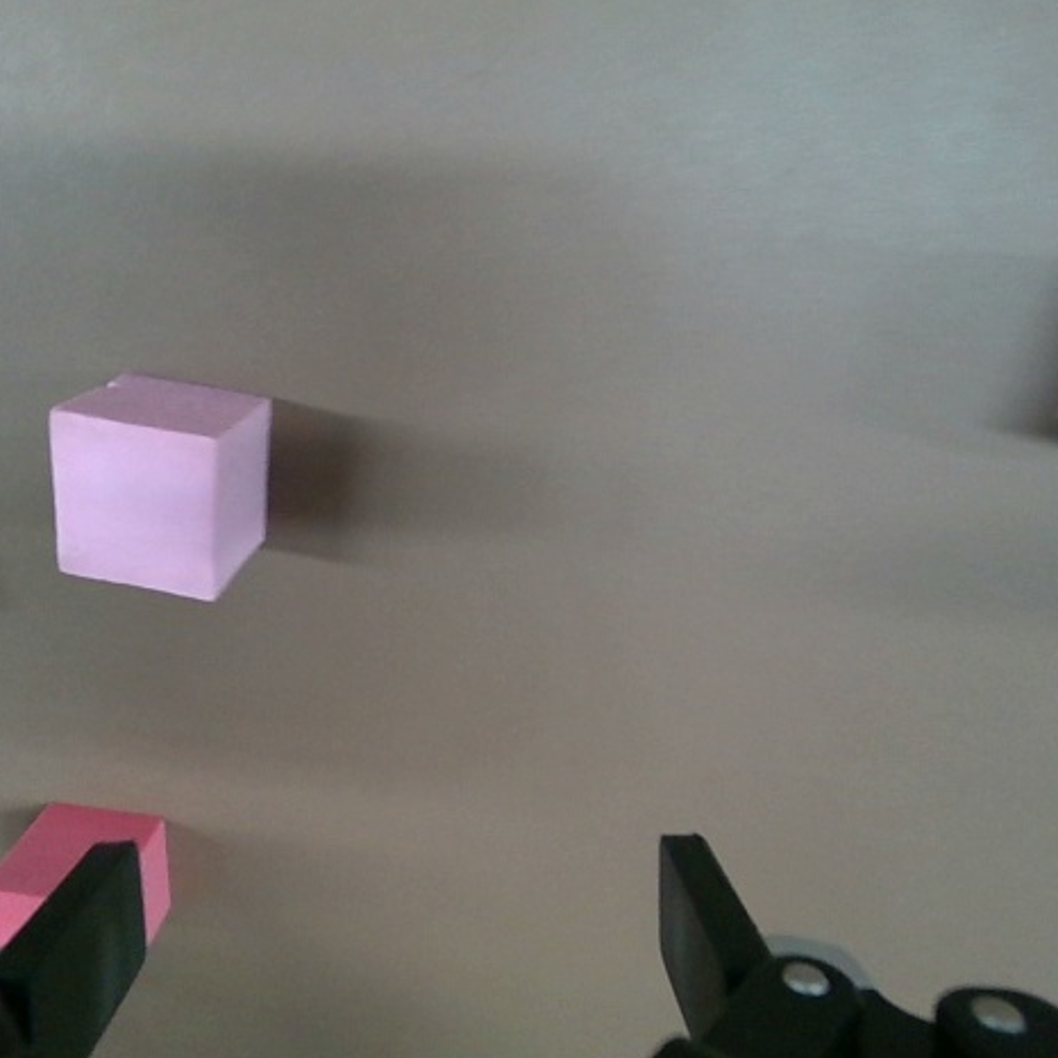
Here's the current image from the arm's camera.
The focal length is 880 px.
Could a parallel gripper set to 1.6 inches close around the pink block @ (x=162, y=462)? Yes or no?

No.

